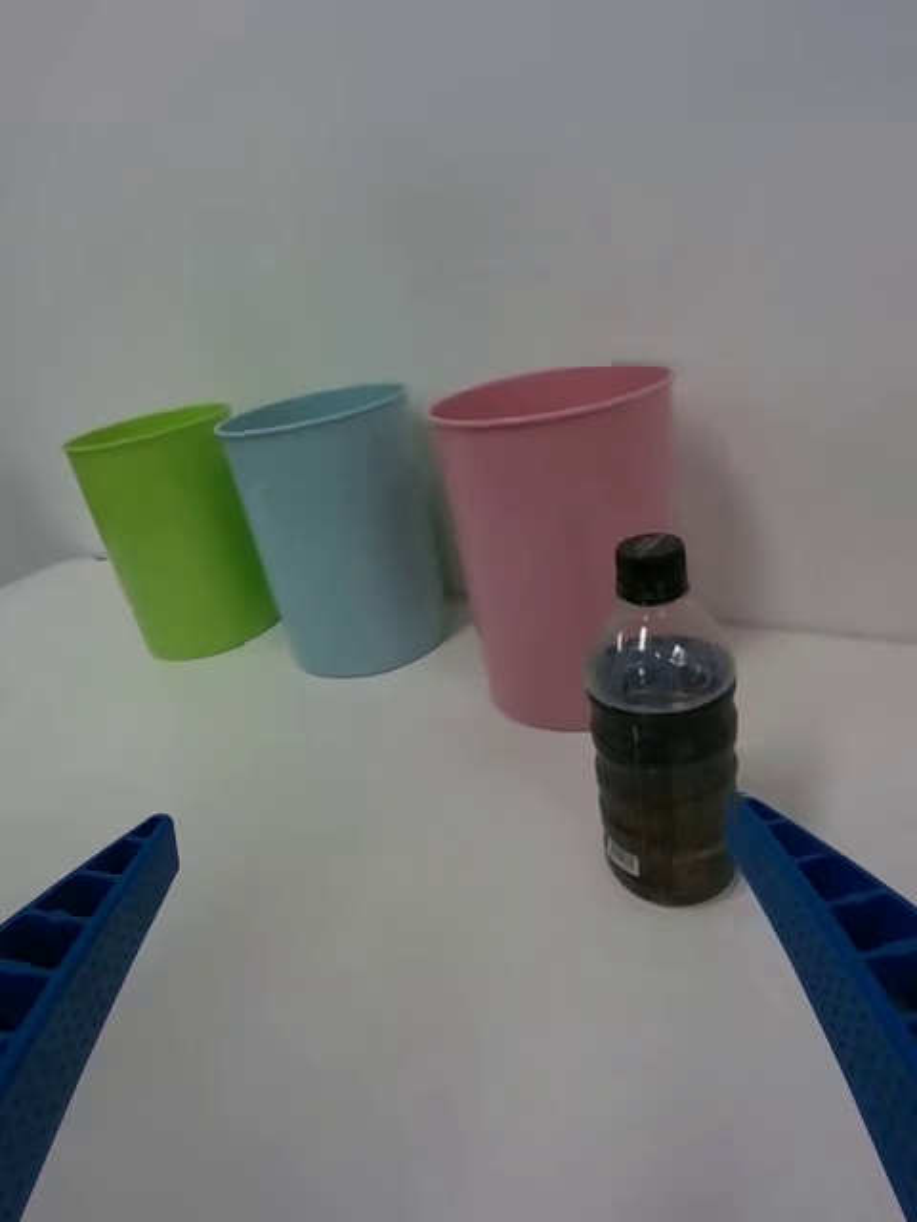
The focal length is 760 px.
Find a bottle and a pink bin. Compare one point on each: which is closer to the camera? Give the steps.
Bottle: at (663, 753), depth ≈ 33.3 cm
Pink bin: at (562, 535), depth ≈ 46.3 cm
Comparison: 33.3 < 46.3
Closer to the camera: bottle
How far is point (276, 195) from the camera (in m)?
0.662
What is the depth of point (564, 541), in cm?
46.6
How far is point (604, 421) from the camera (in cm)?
43.2
